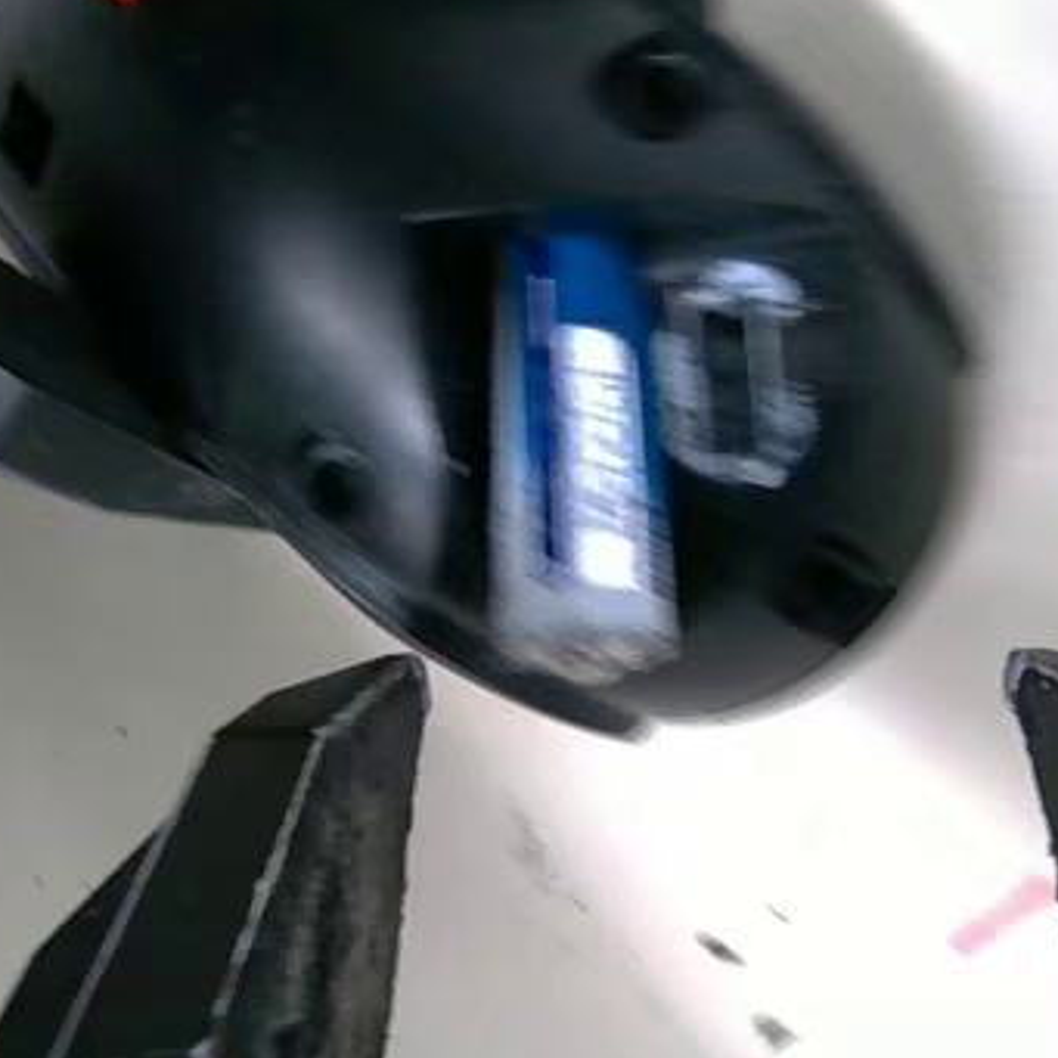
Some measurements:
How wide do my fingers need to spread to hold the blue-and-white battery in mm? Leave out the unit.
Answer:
14
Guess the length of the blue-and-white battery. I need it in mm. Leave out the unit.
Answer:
38
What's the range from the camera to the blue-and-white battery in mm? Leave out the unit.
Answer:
99
